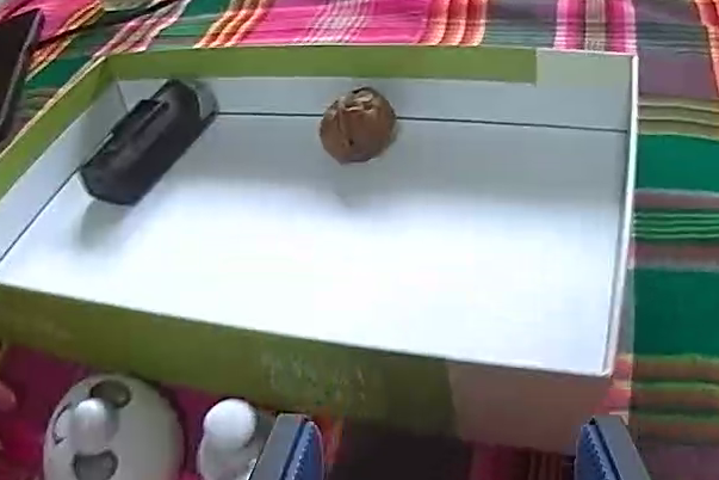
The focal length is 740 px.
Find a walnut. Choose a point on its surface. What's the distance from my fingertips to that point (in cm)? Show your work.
Where the fingertips would meet: pixel (447, 455), depth ≈ 12.9 cm
Walnut: pixel (358, 127), depth ≈ 27.1 cm
Forward = object depth − fingertip depth = 27.1 − 12.9 = 14.2 cm
Right of the fingertips ≈ -3.2 cm
Down from the fingertips ≈ -8.3 cm
Distance = √(forward² + right² + down²) = √(14.2² + (-3.2)² + (-8.3)²) = 16.8 cm
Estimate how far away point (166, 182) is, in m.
0.29
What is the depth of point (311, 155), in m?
0.29
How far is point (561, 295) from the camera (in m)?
0.22
